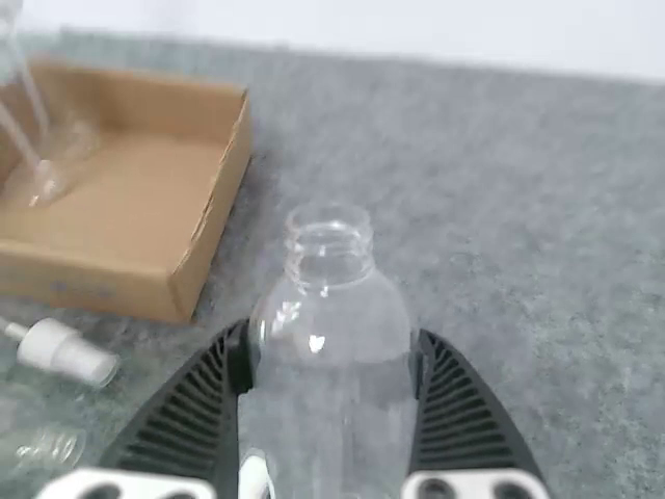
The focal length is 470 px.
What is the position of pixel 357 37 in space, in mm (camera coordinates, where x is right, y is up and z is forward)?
(15, 202, 447)

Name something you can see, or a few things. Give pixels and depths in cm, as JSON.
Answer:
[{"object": "open bottle", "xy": [330, 344], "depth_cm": 11.9}]

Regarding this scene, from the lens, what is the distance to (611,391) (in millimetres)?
246

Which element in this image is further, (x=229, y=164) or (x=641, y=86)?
(x=641, y=86)

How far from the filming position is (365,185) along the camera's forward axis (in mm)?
317

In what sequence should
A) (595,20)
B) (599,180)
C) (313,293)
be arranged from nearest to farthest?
(313,293), (599,180), (595,20)

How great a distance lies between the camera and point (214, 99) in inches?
12.60

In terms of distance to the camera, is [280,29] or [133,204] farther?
[280,29]

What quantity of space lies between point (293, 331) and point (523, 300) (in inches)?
7.61

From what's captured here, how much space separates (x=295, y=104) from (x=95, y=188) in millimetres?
155

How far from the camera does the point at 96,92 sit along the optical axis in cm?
33.1

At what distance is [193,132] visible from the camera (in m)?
0.341

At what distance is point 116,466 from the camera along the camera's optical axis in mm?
79

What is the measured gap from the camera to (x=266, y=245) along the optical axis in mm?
286

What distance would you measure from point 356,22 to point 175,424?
17.06 inches

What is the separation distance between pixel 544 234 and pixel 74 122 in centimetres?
33.8

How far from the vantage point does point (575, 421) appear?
0.236m

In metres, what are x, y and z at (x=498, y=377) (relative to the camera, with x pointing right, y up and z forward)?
(0.082, -0.067, 0.247)
